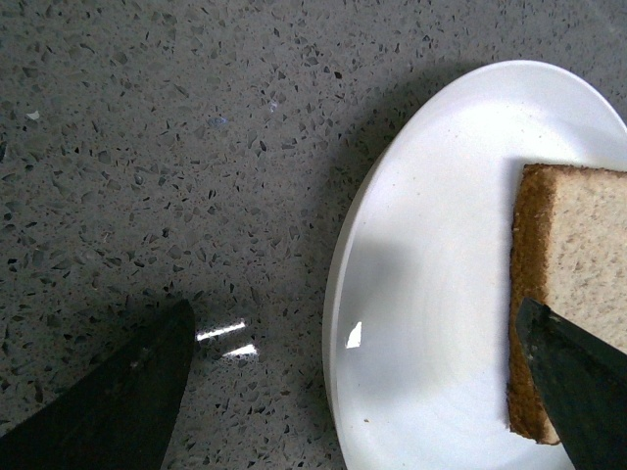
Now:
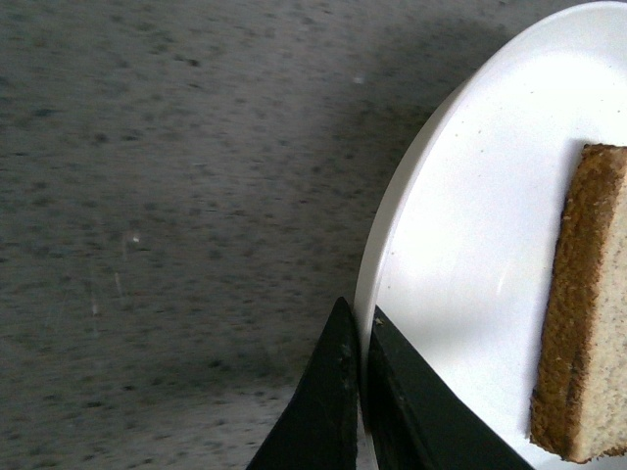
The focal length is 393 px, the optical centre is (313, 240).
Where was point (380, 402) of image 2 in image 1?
on the gripper
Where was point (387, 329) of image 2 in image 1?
on the gripper
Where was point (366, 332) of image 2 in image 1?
on the gripper
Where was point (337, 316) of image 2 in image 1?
on the gripper
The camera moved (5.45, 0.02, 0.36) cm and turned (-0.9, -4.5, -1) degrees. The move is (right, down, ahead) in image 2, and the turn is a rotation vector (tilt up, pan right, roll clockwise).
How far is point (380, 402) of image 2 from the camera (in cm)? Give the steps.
Same point in image 1: it moves with the camera, so can't triangulate
Depth: about 7.5 cm
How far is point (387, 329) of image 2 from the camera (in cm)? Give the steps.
Same point in image 1: it moves with the camera, so can't triangulate
Depth: about 8.5 cm
